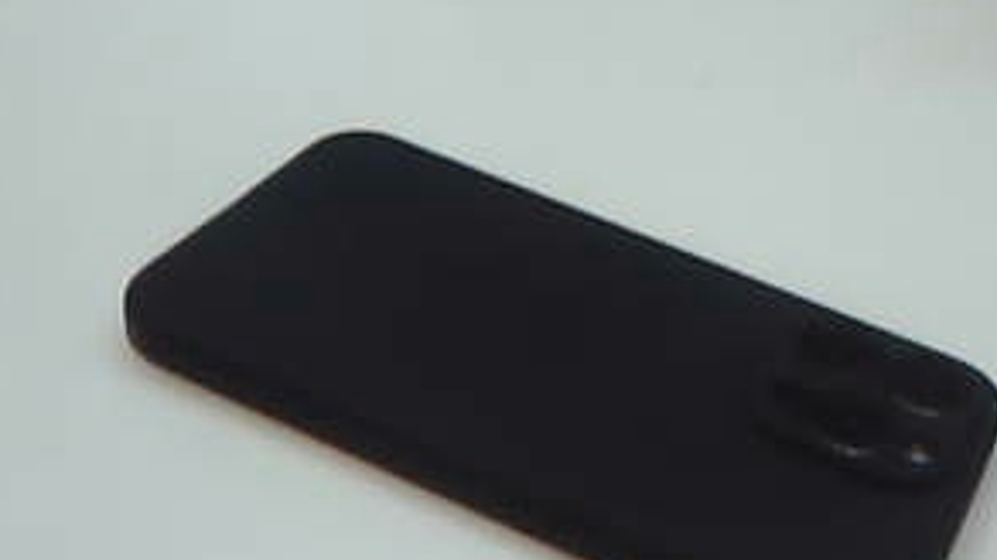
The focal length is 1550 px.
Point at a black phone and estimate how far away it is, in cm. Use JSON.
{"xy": [718, 438], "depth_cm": 28.7}
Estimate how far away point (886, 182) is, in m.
0.382
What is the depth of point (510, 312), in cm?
30.8
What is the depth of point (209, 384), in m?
0.292
